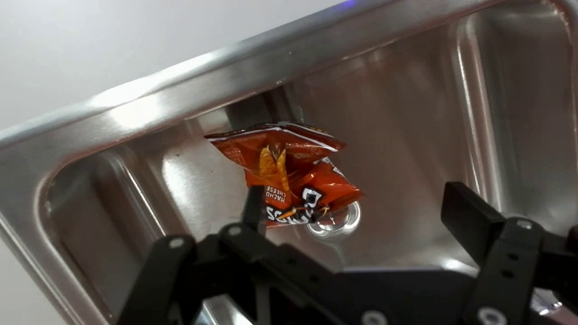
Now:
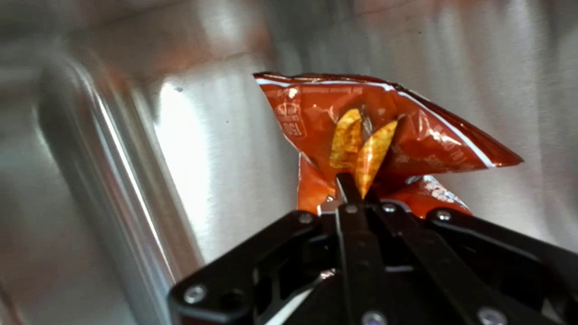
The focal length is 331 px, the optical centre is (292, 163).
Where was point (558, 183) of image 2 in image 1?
[423, 186]
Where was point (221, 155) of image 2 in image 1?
[210, 191]
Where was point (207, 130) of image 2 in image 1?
[199, 177]
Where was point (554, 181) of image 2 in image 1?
[420, 185]
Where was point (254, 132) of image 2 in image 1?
[229, 175]
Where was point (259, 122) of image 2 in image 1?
[232, 169]
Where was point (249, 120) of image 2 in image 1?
[225, 168]
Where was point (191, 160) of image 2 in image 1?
[190, 197]
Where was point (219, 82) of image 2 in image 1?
[203, 147]
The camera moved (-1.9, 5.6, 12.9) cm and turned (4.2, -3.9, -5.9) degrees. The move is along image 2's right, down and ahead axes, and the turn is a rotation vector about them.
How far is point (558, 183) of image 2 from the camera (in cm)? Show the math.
Match in image 1: (423, 186)
Lens distortion: small
With the camera's turn undone = (423, 186) rotated by (-4.2, 3.9, 5.9) degrees = (447, 227)
Parallax in x = 447 - 558 = -111 px
Pixels from centre = 447 - 292 = 155 px
Depth = (focal length · move right - pixels from centre · move ahead) / parallax = (331 · (-1.9) - 155 · 12.9) / (-111) = (-628.9 - 1999.5) / (-111) = -2628.4 / (-111) = 23.7 cm
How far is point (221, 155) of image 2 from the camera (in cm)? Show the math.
Match in image 1: (210, 191)
Lens distortion: small
With the camera's turn undone = (210, 191) rotated by (-4.2, 3.9, 5.9) degrees = (229, 208)
Parallax in y = 208 - 155 = 53 px
Pixels from centre = 208 - 163 = 45 px
Depth = (focal length · move down - pixels from centre · move ahead) / parallax = (331 · 5.6 - 45 · 12.9) / 53 = (1853.6 - 580.5) / 53 = 1273.1 / 53 = 24.0 cm
